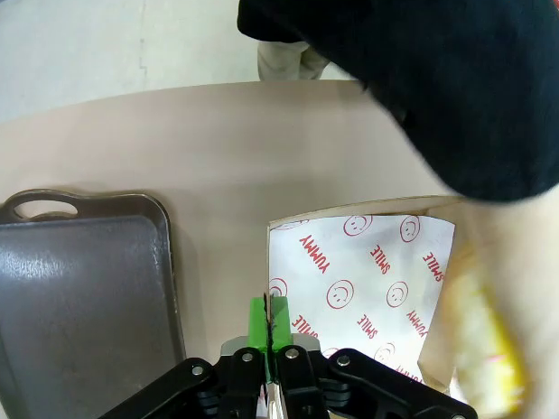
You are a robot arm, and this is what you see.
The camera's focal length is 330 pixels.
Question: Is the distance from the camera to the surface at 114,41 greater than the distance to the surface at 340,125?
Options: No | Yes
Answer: Yes

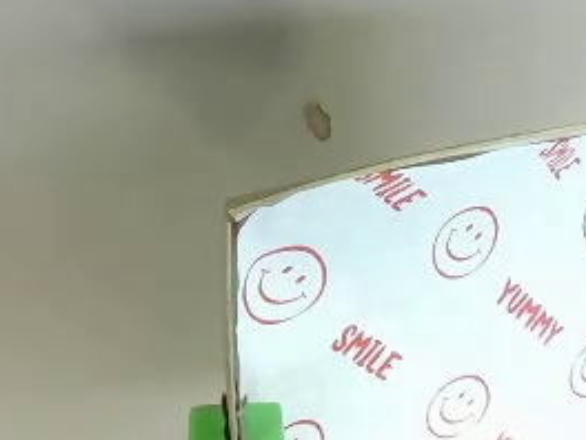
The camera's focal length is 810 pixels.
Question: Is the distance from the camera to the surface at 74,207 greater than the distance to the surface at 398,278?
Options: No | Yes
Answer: Yes

